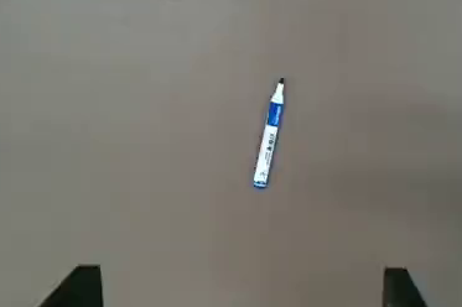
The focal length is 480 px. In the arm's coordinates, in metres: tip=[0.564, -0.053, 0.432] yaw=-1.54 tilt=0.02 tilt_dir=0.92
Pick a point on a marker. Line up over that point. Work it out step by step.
Marker: at (269, 136)
Spot straight below the gripper: (276, 122)
Gap right in the picture: about -0.008 m
Gap up in the picture: about -0.018 m
Picture right, in the arm's axes = (cos(yaw), sin(yaw)) = (cos(-1.54), sin(-1.54)) = (0.031, -1.000)
Picture up, in the arm's axes = (-sin(yaw), cos(yaw)) = (1.000, 0.031)
Move = gap right * picture right + gap up * picture up = -0.008 * (0.031, -1.000) + (-0.018) * (1.000, 0.031) = (-0.018, 0.007) m
Goal = tip + move = (0.564, -0.053) + (-0.018, 0.007) = (0.546, -0.046) m
Length of the move = sqrt((-0.018)^2 + 0.007^2) = 0.019 m
Lined up before moving (within 0.02 m)? 0.019 < 0.02, so yes
